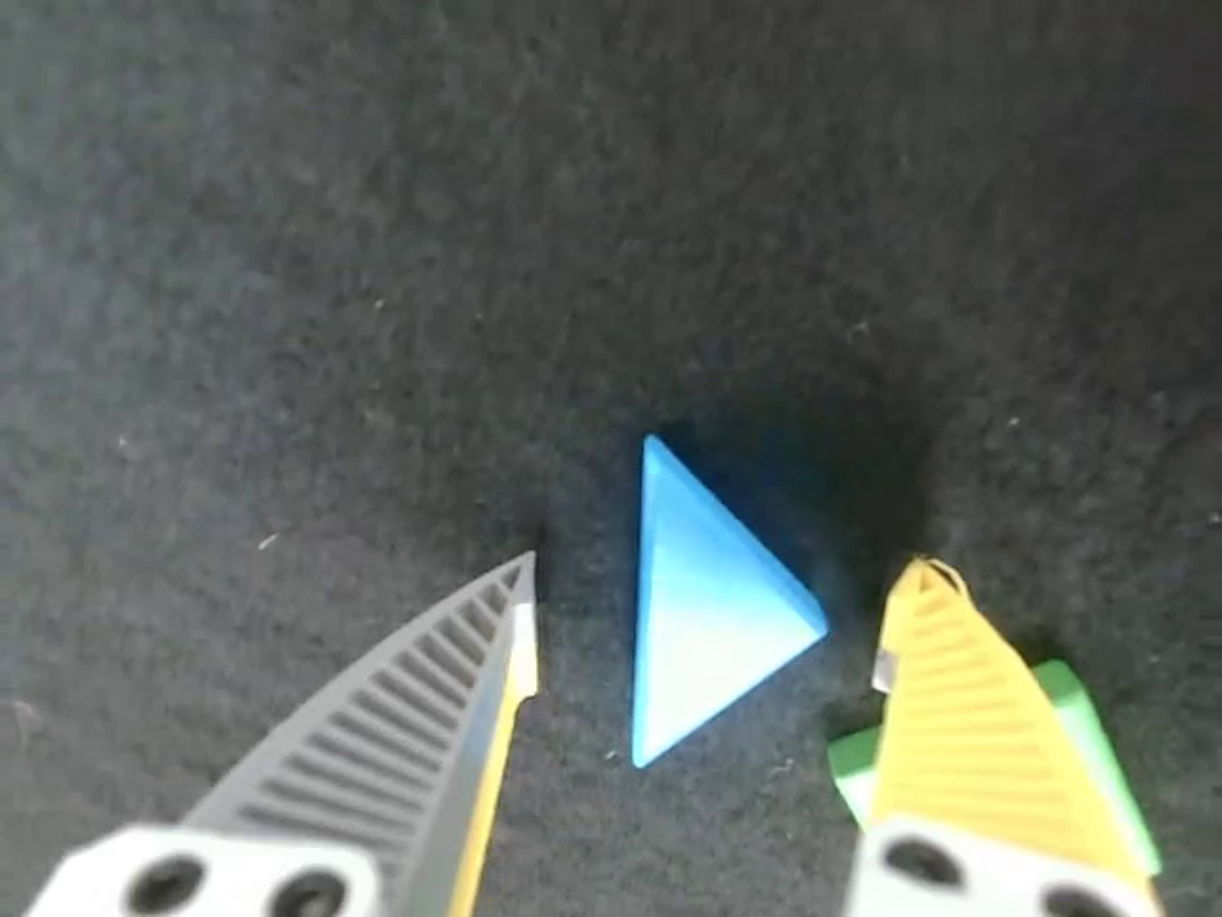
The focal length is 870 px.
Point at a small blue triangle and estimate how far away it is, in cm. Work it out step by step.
Location: (711, 612)
Edge pixels: (638, 601), (820, 608)
Size in the image = sqrt((820 - 638)^2 + (608 - 601)^2) = 182 px
Real size ≈ 2.3 cm
Distance from the camera = focal length * real size / size in the image = 870 * 2.3 / 182 = 11.0 cm
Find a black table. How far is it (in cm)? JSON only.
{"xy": [384, 230], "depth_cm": 10.0}
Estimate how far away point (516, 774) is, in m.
0.132
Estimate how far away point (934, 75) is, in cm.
9.0
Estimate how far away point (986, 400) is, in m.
0.103
